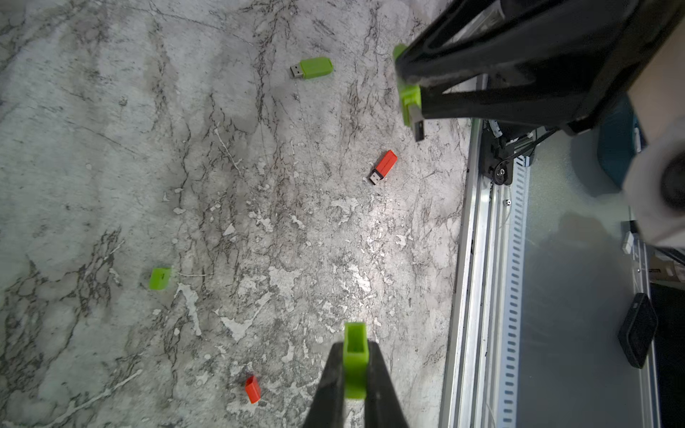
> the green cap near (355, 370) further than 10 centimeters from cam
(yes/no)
No
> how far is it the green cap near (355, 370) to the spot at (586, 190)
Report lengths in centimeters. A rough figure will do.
67
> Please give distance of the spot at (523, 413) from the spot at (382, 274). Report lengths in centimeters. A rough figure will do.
30
